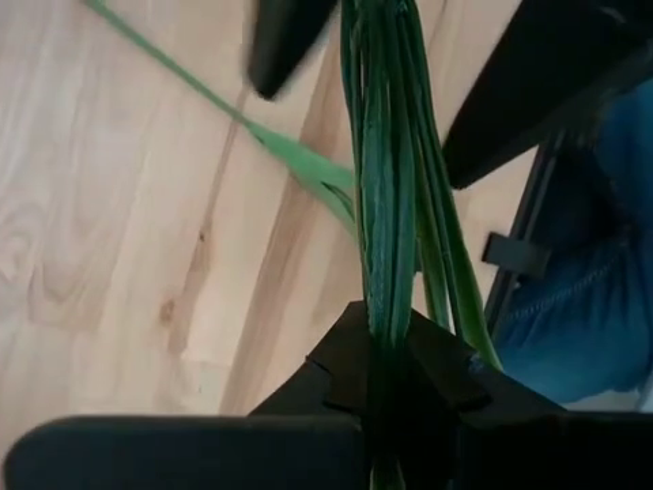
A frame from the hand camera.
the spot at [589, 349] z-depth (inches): 23.8
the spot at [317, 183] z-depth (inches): 12.3
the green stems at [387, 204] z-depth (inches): 3.4
